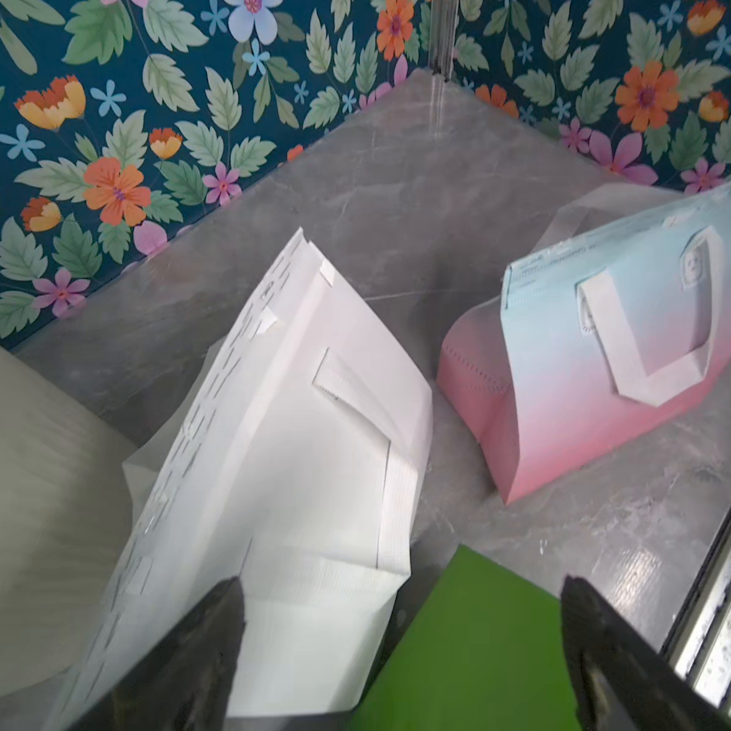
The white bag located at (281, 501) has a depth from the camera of 240 mm.
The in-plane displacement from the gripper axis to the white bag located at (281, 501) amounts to 75 mm left and 85 mm down.
